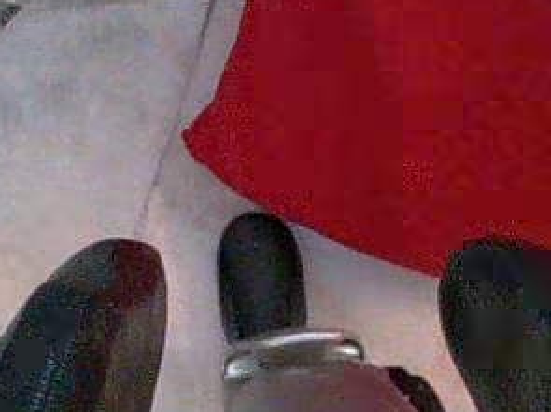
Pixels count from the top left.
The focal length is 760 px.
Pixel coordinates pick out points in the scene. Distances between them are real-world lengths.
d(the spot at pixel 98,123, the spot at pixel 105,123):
0.006 meters
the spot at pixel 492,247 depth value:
0.099 meters
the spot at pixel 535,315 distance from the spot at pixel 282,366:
0.226 meters
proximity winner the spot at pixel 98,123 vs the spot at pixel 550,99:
the spot at pixel 550,99
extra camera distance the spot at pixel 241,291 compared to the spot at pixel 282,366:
0.297 meters
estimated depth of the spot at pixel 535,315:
0.078 meters
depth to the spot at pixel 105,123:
0.621 meters
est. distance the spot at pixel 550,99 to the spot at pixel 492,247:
0.293 meters
